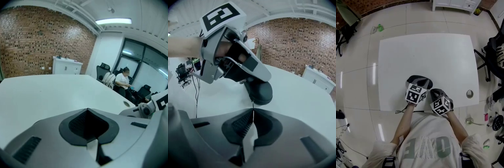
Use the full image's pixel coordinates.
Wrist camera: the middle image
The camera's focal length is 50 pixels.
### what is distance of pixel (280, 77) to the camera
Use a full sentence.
The range from the camera to pixel (280, 77) is 0.9 ft.

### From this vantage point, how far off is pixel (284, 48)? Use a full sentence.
Seen from the camera, pixel (284, 48) lies at a depth of 4.3 ft.

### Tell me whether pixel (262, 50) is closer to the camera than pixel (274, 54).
No

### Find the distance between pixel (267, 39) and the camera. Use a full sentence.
The range from the camera to pixel (267, 39) is 5.2 ft.

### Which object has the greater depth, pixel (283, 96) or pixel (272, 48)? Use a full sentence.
Between pixel (283, 96) and pixel (272, 48), the greater distance from the camera belongs to pixel (272, 48).

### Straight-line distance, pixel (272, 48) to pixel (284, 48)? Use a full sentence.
distance from pixel (272, 48) to pixel (284, 48) is roughly 1.5 ft

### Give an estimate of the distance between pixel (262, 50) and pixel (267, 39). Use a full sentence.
The 3D distance between pixel (262, 50) and pixel (267, 39) comes to 1.8 ft.

